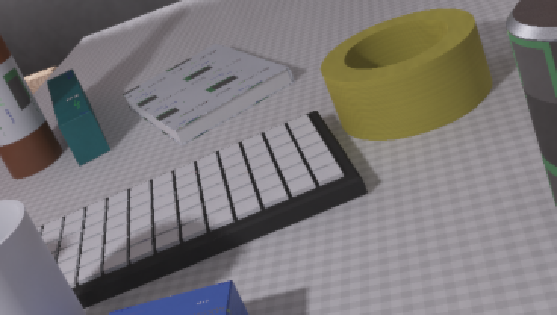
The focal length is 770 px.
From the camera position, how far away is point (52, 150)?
772 mm

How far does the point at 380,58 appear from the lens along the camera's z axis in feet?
2.03

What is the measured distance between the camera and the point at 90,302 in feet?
1.64

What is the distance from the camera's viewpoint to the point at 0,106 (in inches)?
28.78

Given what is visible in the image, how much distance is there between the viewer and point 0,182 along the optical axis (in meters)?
0.78

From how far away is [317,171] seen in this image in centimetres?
51.6
